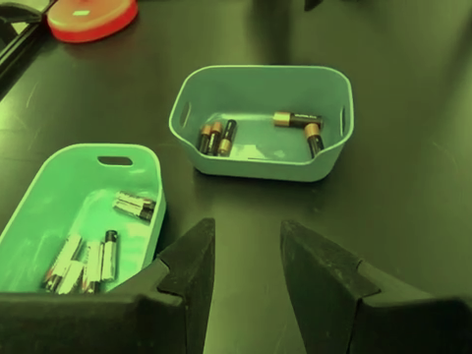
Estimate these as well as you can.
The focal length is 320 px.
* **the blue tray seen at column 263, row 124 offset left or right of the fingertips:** Right 0.036 m.
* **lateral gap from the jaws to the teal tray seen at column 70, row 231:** Left 0.147 m.
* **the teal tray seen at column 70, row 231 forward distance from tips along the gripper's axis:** 0.161 m.
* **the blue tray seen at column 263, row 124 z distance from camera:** 0.344 m.
